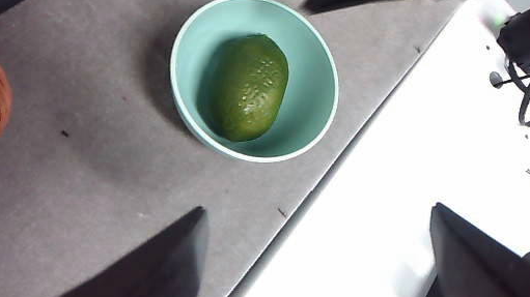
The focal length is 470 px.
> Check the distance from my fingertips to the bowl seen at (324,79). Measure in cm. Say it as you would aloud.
twenty-four centimetres
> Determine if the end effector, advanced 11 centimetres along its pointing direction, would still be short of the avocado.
yes
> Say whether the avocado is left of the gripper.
yes
